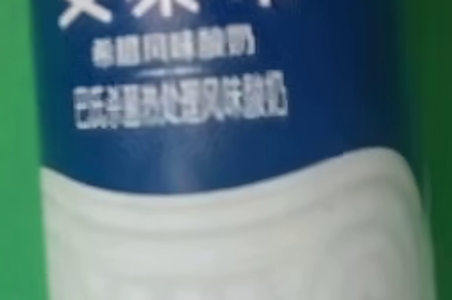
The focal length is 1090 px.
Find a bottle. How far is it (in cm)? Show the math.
Location: (240, 261)
Edges: (49, 258), (425, 227)
Span in pixels = √((425 - 49)² + (258 - 227)²) = 377 px
Real span ≈ 4.5 cm
Distance = focal length × real span / span in pixels = 1090 × 4.5 / 377 = 13.0 cm
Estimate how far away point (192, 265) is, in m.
0.121
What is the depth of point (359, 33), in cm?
12.0
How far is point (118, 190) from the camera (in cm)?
12.3
